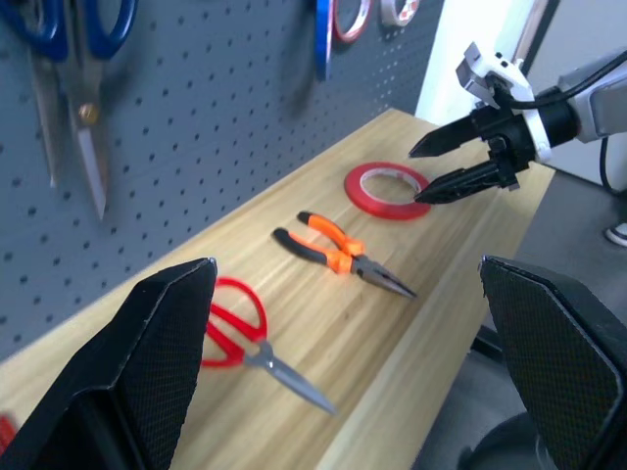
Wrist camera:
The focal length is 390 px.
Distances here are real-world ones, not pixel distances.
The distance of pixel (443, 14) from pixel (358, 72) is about 30.7 cm.
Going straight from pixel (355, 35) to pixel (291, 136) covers 14.3 cm.
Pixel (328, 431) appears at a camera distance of 28.0 cm.
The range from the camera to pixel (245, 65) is 35.3 cm.
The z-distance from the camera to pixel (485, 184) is 39.0 cm.
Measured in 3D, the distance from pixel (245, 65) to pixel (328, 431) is 31.9 cm.
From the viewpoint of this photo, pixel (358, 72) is 53.9 cm away.
